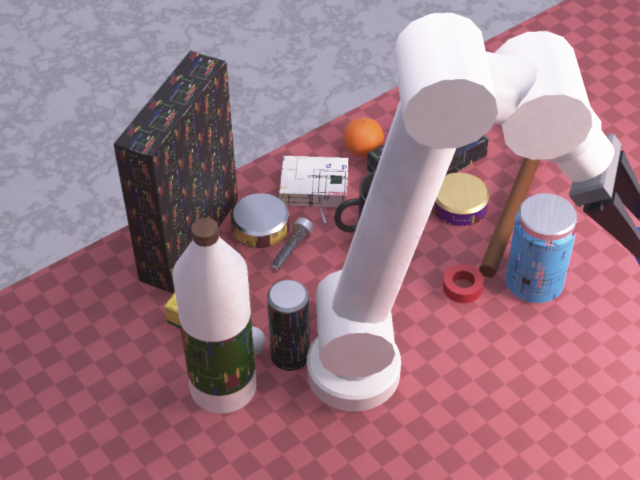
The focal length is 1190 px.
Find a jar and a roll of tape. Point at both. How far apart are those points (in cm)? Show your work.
Jar: pixel (541, 247), depth ≈ 157.5 cm
Roll of tape: pixel (463, 292), depth ≈ 165.7 cm
Gap in the image plane ≈ 11.2 cm
Depth gap = 165.7 − 157.5 = 8.2 cm
Straight-line distance = √(gap in the image plane² + depth gap²) = √(11.2² + 8.2²) = 13.9 cm
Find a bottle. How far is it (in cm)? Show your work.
Pixel: (215, 321)
Edges: (179, 318), (250, 312)
Size in pixels = √((250 − 179)² + (318 − 312)²) = 71 px
Physical size ≈ 8.5 cm
Depth = focal length × physical size ÷ size in pixels = 1190 × 8.5 ÷ 71 = 142.5 cm
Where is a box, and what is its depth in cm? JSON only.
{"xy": [177, 165], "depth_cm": 156.0}
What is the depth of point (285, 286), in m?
1.518
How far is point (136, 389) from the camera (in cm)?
157.6
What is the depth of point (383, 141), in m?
1.887
